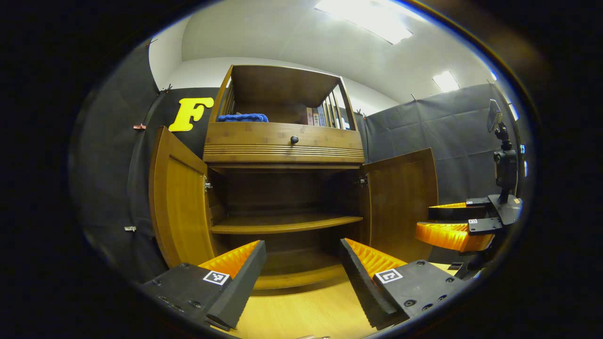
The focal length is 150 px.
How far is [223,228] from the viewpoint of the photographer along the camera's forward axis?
1.310ft

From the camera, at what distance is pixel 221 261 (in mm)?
86

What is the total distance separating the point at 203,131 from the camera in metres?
0.778

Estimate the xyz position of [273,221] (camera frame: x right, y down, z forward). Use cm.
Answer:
(-10.1, 22.1, 54.5)

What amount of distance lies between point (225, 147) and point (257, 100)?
60.6 centimetres

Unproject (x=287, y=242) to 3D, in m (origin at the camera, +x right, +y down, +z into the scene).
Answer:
(-0.076, 0.475, 0.787)

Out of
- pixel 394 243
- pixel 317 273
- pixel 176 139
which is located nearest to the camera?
pixel 176 139

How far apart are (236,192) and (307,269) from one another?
574mm

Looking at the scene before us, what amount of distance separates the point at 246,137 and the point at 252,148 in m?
0.045

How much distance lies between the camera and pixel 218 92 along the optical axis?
1.545ft

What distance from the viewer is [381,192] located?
0.453m

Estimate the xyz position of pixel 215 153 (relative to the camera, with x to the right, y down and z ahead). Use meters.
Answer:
(-0.252, -0.060, 0.400)

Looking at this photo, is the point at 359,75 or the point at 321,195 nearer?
the point at 321,195

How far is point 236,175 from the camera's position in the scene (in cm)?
76.0

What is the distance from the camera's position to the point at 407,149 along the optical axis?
3.447ft

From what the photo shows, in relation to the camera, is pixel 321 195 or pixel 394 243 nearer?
pixel 394 243

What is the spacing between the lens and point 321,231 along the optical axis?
0.859 meters

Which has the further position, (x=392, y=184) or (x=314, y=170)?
(x=314, y=170)

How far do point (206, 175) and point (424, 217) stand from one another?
0.633 m

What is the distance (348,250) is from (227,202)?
751mm

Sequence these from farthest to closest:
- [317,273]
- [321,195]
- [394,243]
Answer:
[321,195] > [317,273] > [394,243]

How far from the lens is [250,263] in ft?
0.306

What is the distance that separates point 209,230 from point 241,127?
0.378 meters
